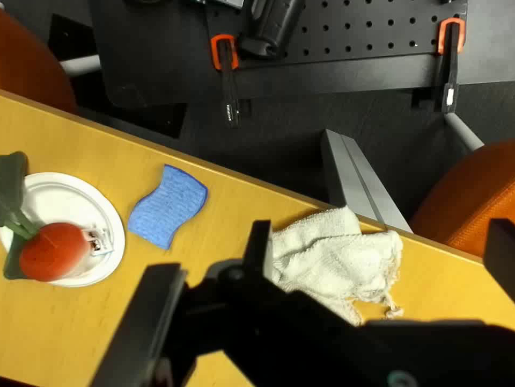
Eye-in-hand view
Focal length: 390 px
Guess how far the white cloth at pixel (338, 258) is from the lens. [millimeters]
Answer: 540 mm or so.
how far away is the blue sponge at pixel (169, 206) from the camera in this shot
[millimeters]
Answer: Estimated at 536 mm.
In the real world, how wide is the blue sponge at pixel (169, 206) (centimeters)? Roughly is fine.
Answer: Around 6 cm across.
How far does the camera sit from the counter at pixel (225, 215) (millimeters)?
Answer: Maybe 554 mm.
